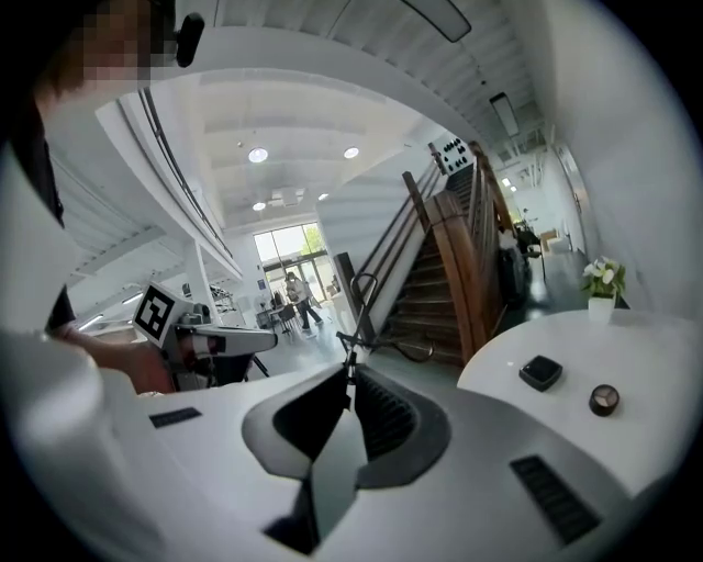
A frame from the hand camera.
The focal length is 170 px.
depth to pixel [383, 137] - 4.29 m
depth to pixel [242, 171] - 4.01 m
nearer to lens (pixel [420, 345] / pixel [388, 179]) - pixel [420, 345]
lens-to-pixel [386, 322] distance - 2.16 m
